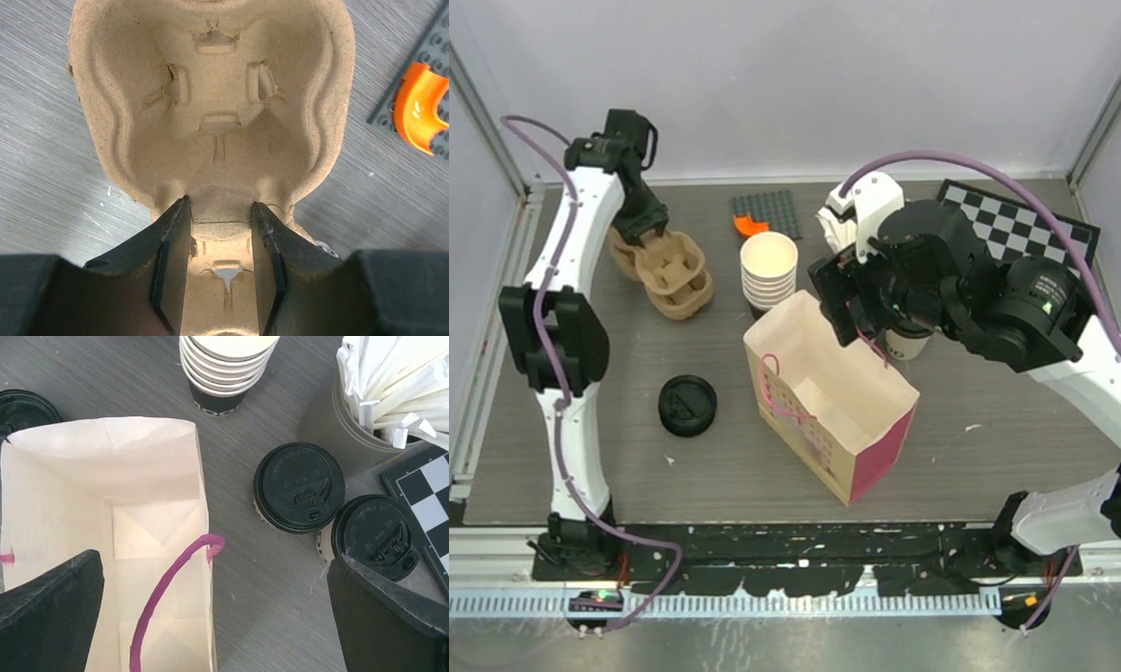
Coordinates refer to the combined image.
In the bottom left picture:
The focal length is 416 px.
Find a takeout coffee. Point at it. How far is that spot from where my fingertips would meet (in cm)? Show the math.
Where the fingertips would meet: at (214, 561), depth ≈ 14.9 cm
Takeout coffee: at (297, 488), depth ≈ 39.9 cm
Ahead = object depth - fingertip depth = 39.9 - 14.9 = 25.0 cm
Right of the fingertips ≈ 7.5 cm
Down from the fingertips ≈ -4.0 cm
Total distance = √(ahead² + right² + down²) = √(25.0² + 7.5² + (-4.0)²) = 26.4 cm
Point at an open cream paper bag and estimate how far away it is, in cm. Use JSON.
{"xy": [100, 459], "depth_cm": 28.1}
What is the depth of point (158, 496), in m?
0.458
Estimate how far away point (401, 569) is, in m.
0.393
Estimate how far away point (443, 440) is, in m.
0.331
